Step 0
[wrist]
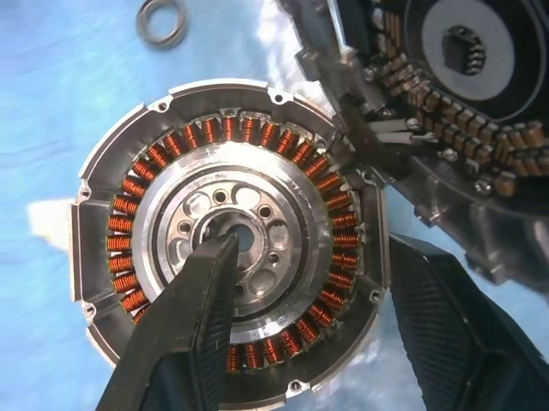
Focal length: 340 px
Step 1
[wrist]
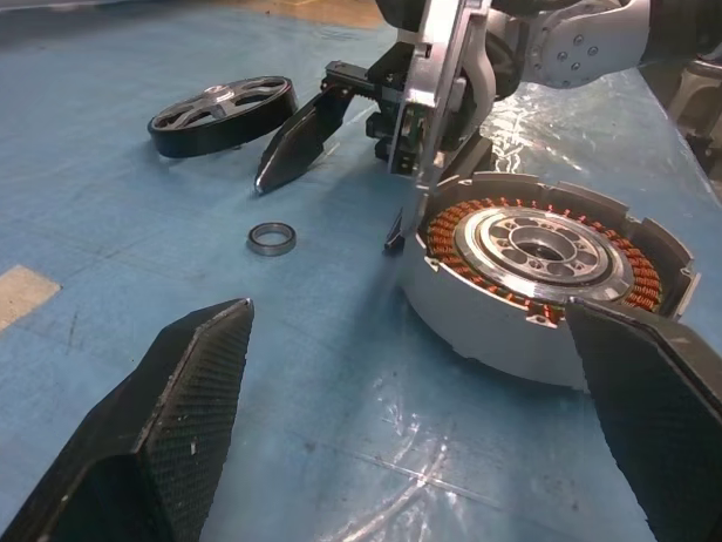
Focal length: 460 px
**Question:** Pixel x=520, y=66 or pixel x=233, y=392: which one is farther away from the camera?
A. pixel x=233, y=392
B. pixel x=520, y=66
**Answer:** B

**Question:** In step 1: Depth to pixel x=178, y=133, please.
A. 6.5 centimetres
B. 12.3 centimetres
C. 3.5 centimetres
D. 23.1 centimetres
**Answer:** D

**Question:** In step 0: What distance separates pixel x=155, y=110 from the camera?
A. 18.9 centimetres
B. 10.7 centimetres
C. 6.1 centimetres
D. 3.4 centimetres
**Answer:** B

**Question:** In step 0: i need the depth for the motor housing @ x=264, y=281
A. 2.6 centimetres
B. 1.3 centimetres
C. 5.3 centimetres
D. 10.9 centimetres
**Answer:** D

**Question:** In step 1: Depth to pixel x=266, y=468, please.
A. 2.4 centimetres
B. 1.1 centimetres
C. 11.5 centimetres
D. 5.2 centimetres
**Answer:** C

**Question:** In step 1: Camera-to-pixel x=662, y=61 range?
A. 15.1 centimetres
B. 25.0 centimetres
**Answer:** B

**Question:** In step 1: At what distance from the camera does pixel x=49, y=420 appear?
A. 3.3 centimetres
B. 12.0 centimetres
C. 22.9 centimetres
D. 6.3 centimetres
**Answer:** B

